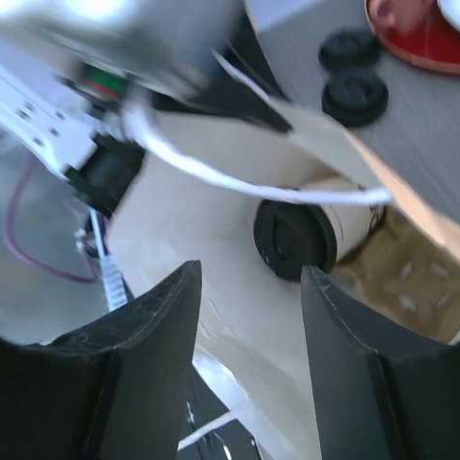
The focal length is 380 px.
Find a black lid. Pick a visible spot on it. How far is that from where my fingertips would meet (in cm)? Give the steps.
Where the fingertips would meet: pixel (249, 275), depth: about 14.9 cm
Black lid: pixel (347, 48), depth: about 52.8 cm
Ahead = object depth - fingertip depth = 52.8 - 14.9 = 37.9 cm
Right of the fingertips: about 13.2 cm
Down from the fingertips: about -27.5 cm
Distance = sqrt(ahead^2 + right^2 + down^2) = sqrt(37.9^2 + 13.2^2 + (-27.5)^2) = 48.7 cm
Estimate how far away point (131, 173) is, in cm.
42.6
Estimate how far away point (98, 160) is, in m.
0.404
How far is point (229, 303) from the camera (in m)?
0.283
